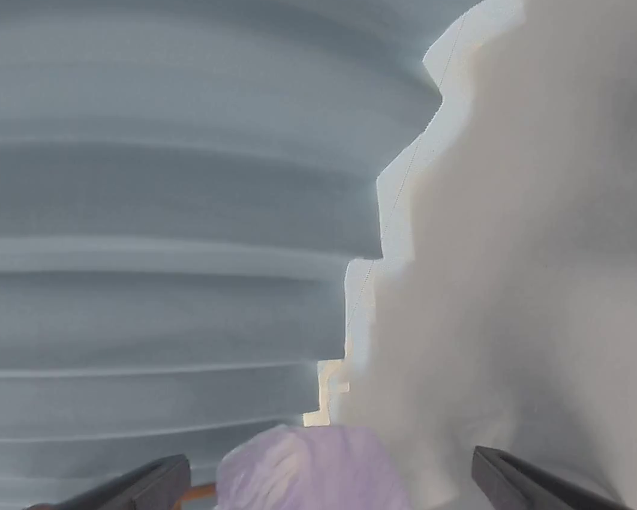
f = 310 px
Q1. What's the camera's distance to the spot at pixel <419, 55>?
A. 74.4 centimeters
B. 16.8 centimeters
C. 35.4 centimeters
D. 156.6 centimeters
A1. C

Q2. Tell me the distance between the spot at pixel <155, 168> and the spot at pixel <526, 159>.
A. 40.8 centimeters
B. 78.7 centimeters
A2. A

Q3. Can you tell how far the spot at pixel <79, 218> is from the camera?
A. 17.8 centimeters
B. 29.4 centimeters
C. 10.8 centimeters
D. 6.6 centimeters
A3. B

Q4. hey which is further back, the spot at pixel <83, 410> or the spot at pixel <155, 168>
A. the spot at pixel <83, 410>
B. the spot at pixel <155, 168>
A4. A

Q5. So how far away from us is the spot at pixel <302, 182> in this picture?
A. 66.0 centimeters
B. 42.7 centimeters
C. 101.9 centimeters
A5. B

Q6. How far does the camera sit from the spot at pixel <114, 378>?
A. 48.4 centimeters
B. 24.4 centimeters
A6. A

